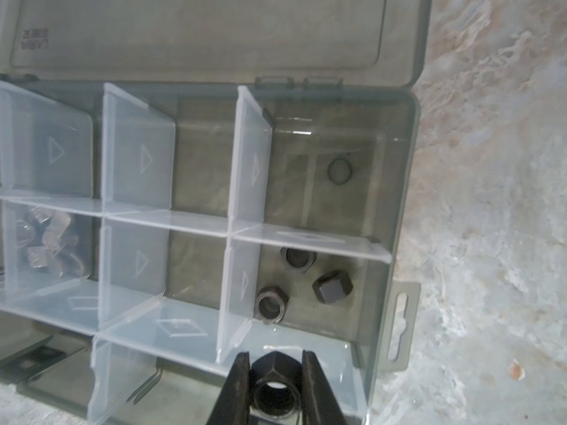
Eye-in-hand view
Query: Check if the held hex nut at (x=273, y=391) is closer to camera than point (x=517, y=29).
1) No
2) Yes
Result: 2
